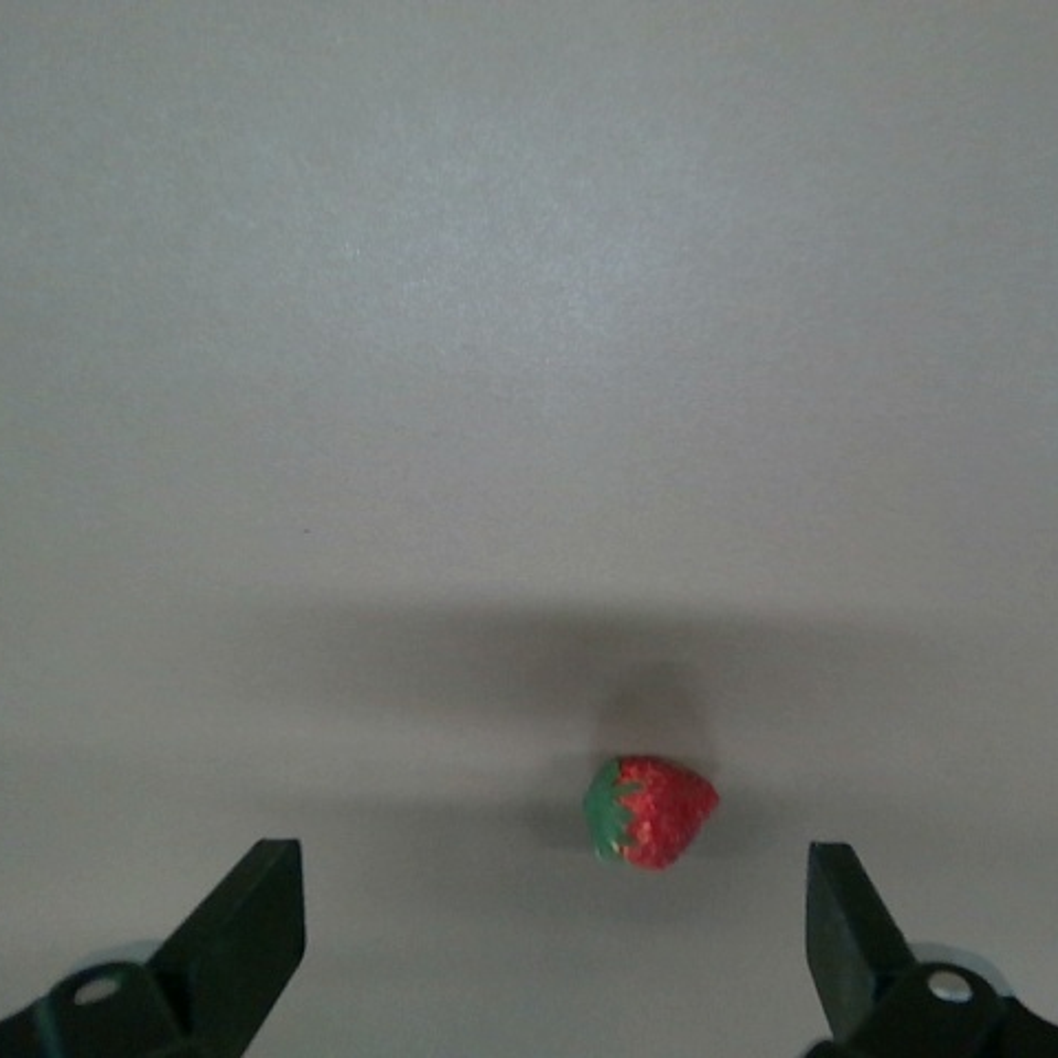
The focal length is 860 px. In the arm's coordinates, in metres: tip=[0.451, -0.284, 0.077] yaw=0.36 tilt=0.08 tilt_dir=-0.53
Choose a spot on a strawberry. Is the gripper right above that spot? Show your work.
Strawberry: at (644, 803)
Going straight down, the gripper lands at: (561, 711)
Error right in the picture ≈ 0.022 m
Error up in the picture ≈ -0.018 m
Picture right, in the arm's axes = (cos(yaw), sin(yaw)) = (cos(0.36), sin(0.36)) = (0.936, 0.352)
Picture up, in the arm's axes = (-sin(yaw), cos(yaw)) = (-0.352, 0.936)
Move = error right × picture right + error up × picture up = 0.022 × (0.936, 0.352) + (-0.018) × (-0.352, 0.936) = (0.027, -0.009) m
New position = tip + move = (0.451, -0.284) + (0.027, -0.009) = (0.478, -0.293) m
Distance to move = √(0.027² + (-0.009)²) = 0.028 m
Lined up (within 0.02 m)? 0.028 ≥ 0.02, so no
